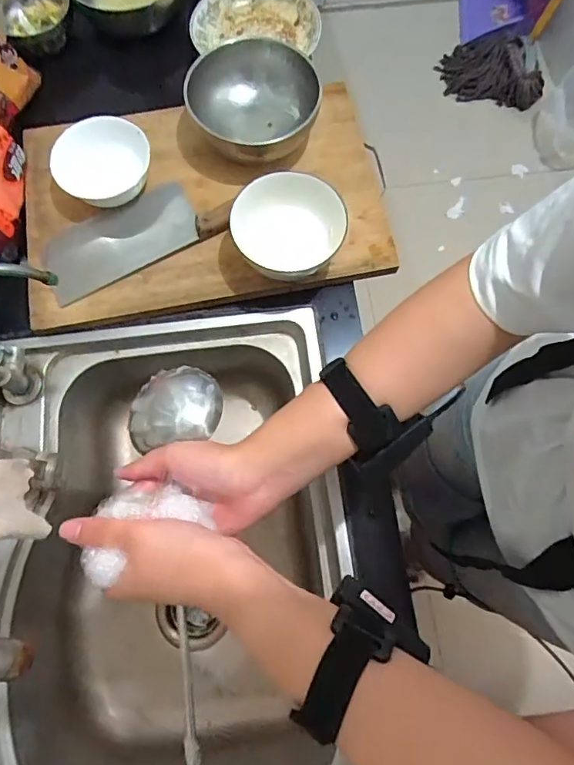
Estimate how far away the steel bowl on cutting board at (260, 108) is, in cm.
64.8
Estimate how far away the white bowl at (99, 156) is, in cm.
63.7
